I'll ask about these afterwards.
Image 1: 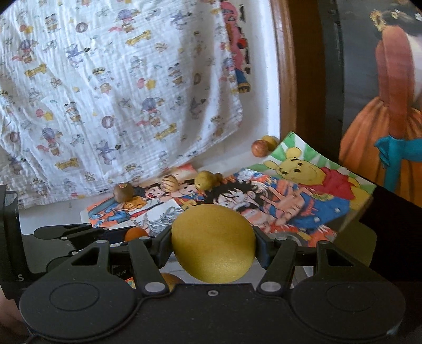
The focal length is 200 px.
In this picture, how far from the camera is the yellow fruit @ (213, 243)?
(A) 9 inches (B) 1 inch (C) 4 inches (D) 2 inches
C
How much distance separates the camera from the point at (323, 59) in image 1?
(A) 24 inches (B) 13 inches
A
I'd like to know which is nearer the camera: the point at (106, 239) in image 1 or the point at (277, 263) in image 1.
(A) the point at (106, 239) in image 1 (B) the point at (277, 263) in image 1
B
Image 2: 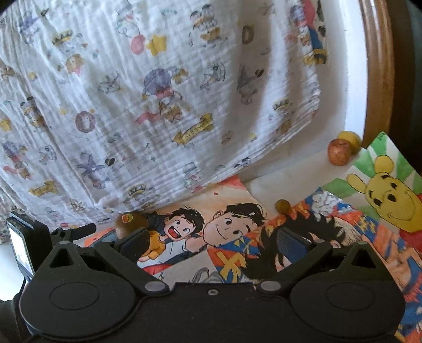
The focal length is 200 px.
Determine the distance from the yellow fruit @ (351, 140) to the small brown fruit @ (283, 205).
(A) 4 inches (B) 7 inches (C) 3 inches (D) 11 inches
D
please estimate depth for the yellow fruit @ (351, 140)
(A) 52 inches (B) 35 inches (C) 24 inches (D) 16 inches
D
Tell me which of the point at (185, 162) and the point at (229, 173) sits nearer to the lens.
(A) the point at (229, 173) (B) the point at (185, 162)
B
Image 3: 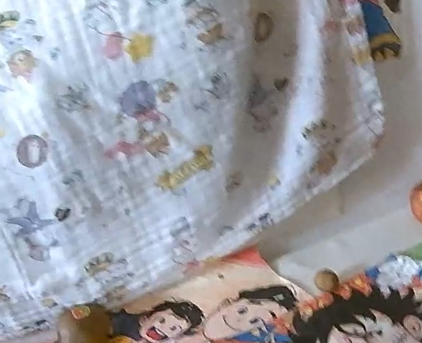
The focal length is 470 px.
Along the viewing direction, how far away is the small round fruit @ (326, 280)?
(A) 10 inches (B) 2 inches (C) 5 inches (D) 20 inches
D
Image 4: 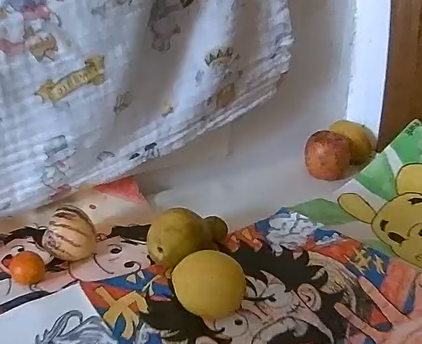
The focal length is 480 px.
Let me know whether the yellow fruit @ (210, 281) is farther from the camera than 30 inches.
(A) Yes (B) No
B
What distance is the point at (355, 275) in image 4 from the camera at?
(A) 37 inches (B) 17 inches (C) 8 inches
B
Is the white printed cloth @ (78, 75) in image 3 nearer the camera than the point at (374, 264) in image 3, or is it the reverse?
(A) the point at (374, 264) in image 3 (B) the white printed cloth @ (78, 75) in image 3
B
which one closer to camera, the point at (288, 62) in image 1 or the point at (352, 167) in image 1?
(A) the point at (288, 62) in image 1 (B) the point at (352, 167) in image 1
A
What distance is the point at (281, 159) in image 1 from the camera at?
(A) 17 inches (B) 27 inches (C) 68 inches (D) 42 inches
B
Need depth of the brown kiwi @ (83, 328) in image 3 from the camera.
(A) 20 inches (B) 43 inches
A
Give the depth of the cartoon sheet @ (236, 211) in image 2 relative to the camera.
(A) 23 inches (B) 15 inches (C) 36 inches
B
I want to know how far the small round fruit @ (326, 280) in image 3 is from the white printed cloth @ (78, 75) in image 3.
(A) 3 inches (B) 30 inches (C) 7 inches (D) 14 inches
D
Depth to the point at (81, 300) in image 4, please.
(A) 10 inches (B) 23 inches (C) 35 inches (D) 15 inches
D
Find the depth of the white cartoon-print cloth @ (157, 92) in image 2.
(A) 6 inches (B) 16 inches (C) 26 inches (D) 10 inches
D
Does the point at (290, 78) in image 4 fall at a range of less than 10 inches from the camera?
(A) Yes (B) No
B
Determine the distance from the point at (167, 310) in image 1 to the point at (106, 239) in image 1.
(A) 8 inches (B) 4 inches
A
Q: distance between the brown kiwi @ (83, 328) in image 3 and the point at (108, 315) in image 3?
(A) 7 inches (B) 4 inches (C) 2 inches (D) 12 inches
C
